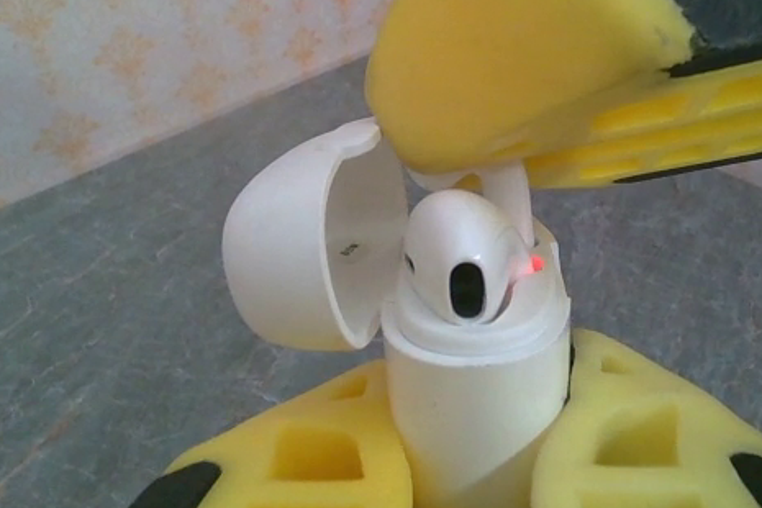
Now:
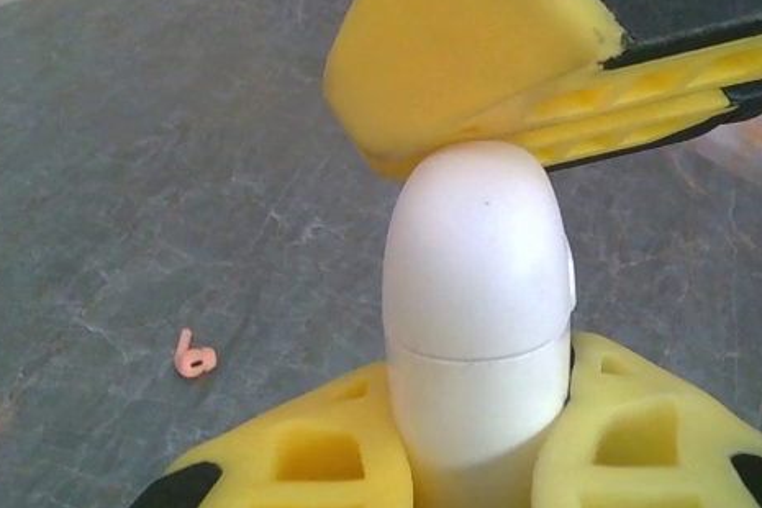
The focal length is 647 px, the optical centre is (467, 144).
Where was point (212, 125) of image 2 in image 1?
hidden
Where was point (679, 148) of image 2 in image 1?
out of view
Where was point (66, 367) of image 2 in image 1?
hidden
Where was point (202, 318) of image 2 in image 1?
hidden
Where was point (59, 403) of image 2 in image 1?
hidden
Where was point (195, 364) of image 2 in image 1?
hidden
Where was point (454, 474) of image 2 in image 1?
moved
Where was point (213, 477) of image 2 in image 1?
on the gripper
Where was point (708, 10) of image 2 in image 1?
moved
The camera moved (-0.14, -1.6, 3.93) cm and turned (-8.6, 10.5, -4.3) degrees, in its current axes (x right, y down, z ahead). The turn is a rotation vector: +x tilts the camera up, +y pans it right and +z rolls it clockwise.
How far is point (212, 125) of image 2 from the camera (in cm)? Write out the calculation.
In image 1: hidden, so can't triangulate
Depth by eye ≈ 52.5 cm
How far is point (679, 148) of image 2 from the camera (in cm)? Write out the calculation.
In image 1: out of view, so can't triangulate
Depth by eye ≈ 66.9 cm
